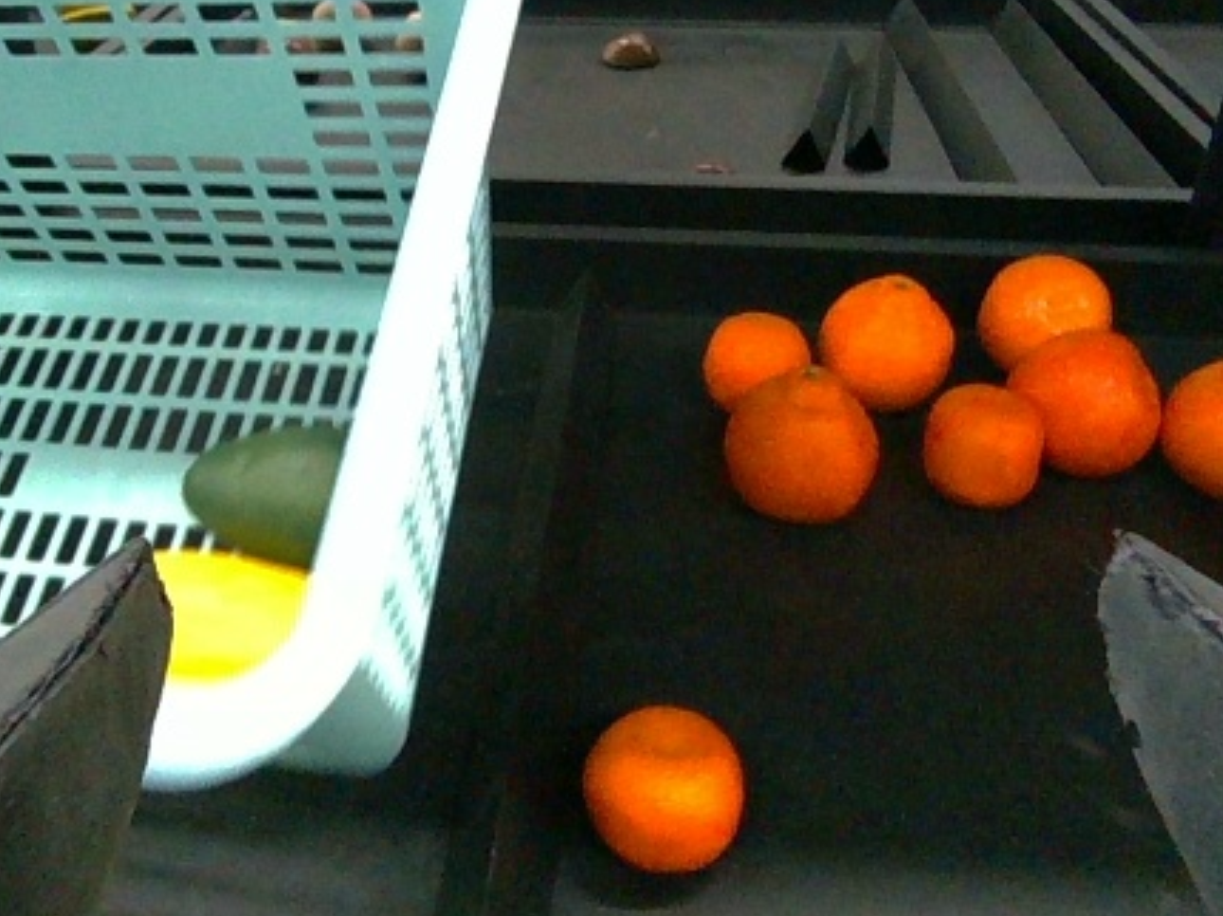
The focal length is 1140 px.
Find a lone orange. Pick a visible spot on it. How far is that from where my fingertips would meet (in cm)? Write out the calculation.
Where the fingertips would meet: at (607, 569), depth ≈ 10.0 cm
Lone orange: at (664, 786), depth ≈ 51.5 cm
Ahead = object depth − fingertip depth = 51.5 − 10.0 = 41.5 cm
Right of the fingertips ≈ 5.8 cm
Down from the fingertips ≈ 19.3 cm
Straight-line distance = √(ahead² + right² + down²) = √(41.5² + 5.8² + 19.3²) = 46.1 cm
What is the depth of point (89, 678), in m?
0.083
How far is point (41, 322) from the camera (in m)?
0.536
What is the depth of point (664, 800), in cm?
51.3
